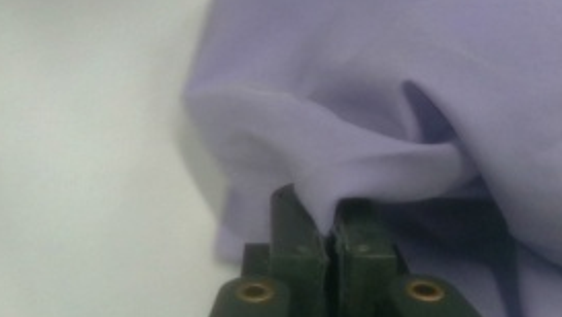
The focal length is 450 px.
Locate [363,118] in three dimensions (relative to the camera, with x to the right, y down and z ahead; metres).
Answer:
(0.019, -0.009, 0.104)

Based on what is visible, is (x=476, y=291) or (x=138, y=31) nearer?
(x=476, y=291)

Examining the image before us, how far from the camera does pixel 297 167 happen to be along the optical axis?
94mm

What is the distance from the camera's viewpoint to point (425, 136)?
0.312ft

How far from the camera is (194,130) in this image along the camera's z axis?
15.9 centimetres

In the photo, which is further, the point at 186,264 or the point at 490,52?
the point at 186,264

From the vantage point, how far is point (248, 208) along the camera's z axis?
124 millimetres

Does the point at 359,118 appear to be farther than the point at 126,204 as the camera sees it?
No

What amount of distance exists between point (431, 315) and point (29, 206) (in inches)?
5.45

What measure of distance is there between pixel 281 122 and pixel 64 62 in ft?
0.42

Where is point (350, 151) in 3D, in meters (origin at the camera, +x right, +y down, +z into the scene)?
(0.014, -0.001, 0.092)

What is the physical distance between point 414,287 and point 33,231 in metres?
0.13

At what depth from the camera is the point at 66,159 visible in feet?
0.52

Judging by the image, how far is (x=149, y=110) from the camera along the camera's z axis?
0.546ft

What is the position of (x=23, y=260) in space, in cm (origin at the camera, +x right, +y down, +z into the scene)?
(-8.2, 3.3, 14.0)

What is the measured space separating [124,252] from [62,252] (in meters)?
0.02

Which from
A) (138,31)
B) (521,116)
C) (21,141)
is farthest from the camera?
(138,31)

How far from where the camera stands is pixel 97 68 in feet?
0.59

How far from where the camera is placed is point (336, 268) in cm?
7.9

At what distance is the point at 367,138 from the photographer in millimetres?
94

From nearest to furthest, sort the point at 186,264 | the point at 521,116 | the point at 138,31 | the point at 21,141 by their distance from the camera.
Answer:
the point at 521,116, the point at 186,264, the point at 21,141, the point at 138,31

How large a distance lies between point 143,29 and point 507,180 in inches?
6.15
